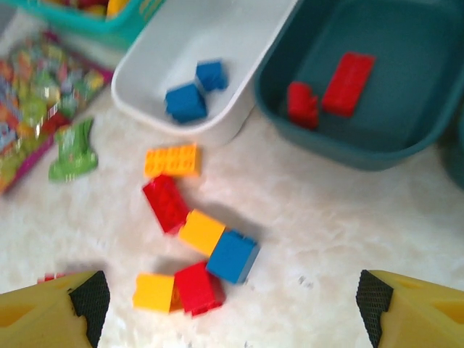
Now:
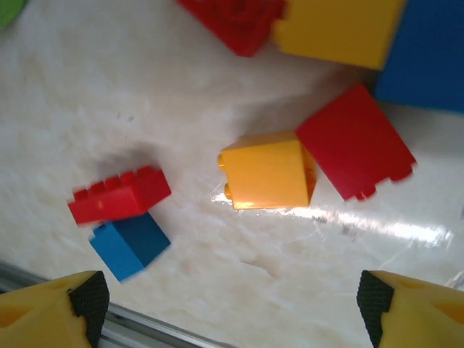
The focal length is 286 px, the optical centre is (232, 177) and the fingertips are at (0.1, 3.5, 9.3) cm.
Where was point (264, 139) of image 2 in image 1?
[162, 275]
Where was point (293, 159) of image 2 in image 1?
[168, 286]
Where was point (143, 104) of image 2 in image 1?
[113, 240]
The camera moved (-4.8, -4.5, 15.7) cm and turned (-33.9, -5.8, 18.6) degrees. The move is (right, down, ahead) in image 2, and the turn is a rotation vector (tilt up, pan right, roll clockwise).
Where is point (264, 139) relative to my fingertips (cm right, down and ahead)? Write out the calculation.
Match in image 1: (162, 275)
Lens distortion: small
Without the rotation = (162, 275) rotated by (33.9, 5.8, -18.6) degrees = (200, 115)
Parallax in x = 200 - 264 = -64 px
Pixels from centre = 200 - 232 = -32 px
Depth = (focal length * move right - pixels from centre * move ahead) / parallax = (286 * (-4.8) - (-32) * 15.7) / (-64) = (-1372.8 - (-502.4)) / (-64) = -870.4 / (-64) = 13.6 cm
Right of the camera = (x - centre x) * depth / focal length = (264 - 232) * 13.6 / 286 = 1.5 cm
Down from the camera = (y - centre y) * depth / focal length = (139 - 177) * 13.6 / 286 = -1.8 cm
Offset = (right, down, depth) - fingertips = (1.5, -1.8, 13.6) - (0.1, 3.5, 9.3) = (1.4, -5.3, 4.3) cm
Would the fingertips close on that exact spot? no
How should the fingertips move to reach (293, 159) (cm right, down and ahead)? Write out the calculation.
Match in image 1: (168, 286)
Lens distortion: small
Without the rotation = (168, 286) rotated by (33.9, 5.8, -18.6) degrees = (209, 122)
Parallax in x = 209 - 293 = -84 px
Pixels from centre = 209 - 232 = -23 px
Depth = (focal length * move right - pixels from centre * move ahead) / parallax = (286 * (-4.8) - (-23) * 15.7) / (-84) = (-1372.8 - (-361.1)) / (-84) = -1011.7 / (-84) = 12.0 cm
Right of the camera = (x - centre x) * depth / focal length = (293 - 232) * 12.0 / 286 = 2.6 cm
Down from the camera = (y - centre y) * depth / focal length = (159 - 177) * 12.0 / 286 = -0.8 cm
Offset = (right, down, depth) - fingertips = (2.6, -0.8, 12.0) - (0.1, 3.5, 9.3) = (2.5, -4.3, 2.7) cm
Would the fingertips close on that exact spot? no
